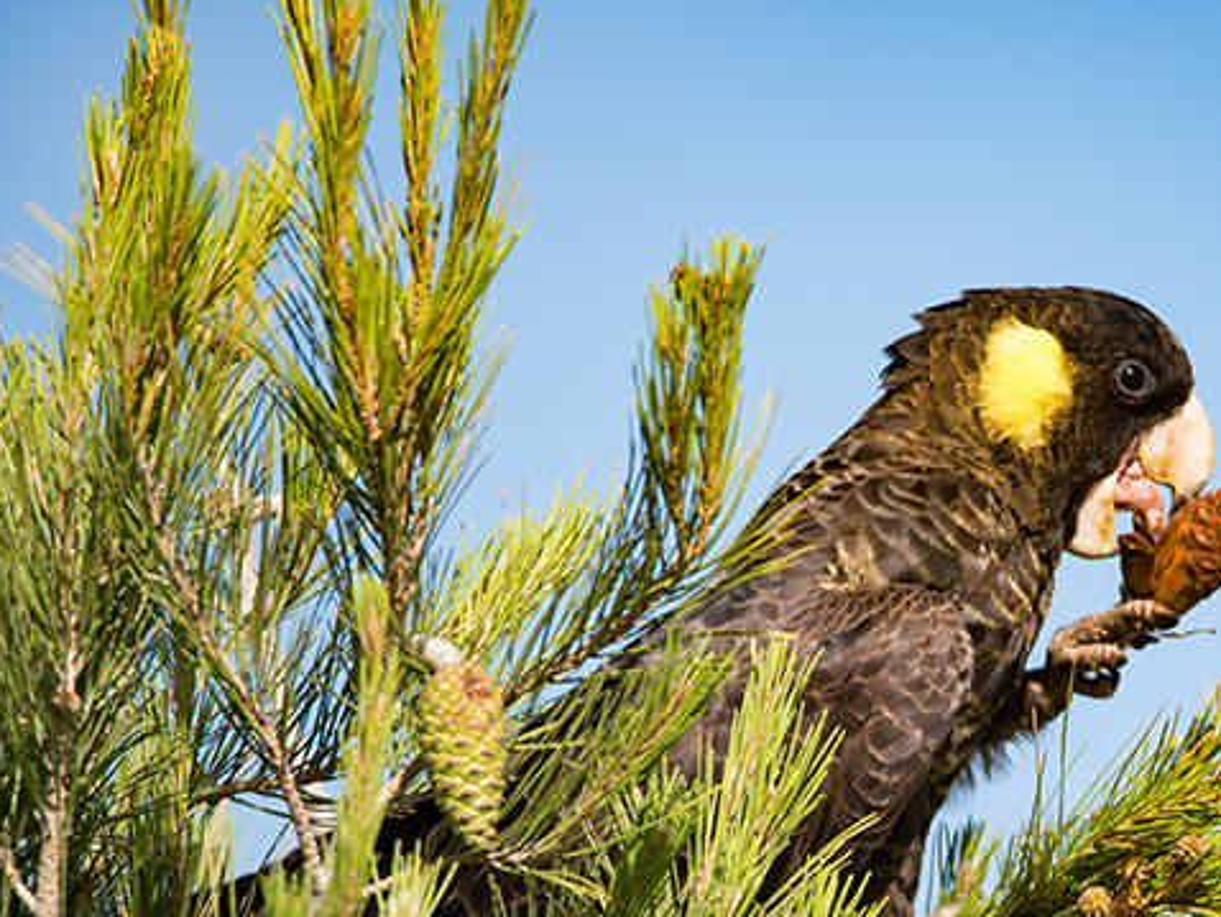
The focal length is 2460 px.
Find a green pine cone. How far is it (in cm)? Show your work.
Position in the image: (466, 747)
Edge pixels: (455, 662), (478, 846)
Size in the image = √((478 - 455)² + (846 - 662)²) = 185 px
Real size ≈ 5.8 cm
Depth = focal length · real size / size in the image = 2460 · 5.8 / 185 = 77.1 cm
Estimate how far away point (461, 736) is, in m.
0.776
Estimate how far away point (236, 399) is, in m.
0.838
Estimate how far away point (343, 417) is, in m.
0.788
